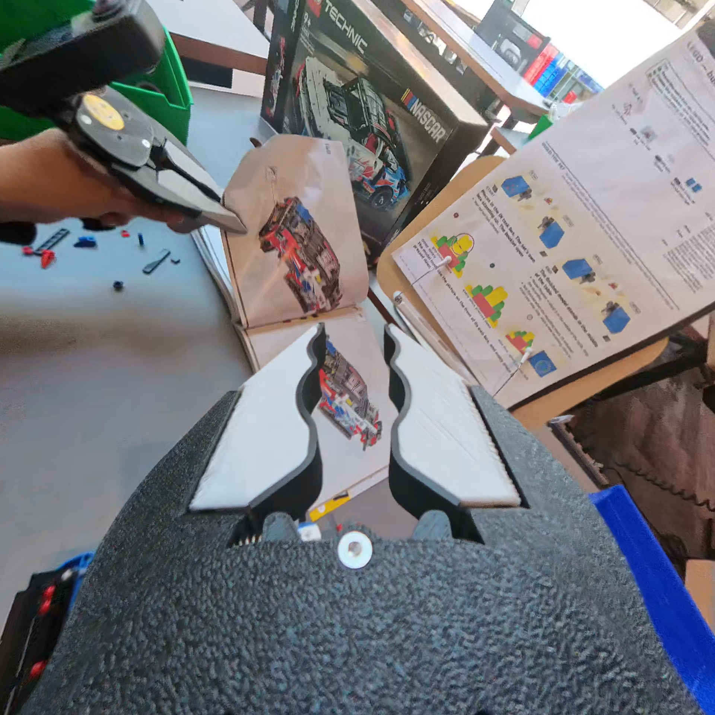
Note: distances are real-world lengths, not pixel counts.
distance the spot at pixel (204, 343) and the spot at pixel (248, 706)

38.4 centimetres.

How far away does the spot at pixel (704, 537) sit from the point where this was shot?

172.6 centimetres.

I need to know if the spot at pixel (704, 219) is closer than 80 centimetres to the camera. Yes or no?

Yes.

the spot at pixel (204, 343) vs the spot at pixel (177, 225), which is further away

The spot at pixel (204, 343).

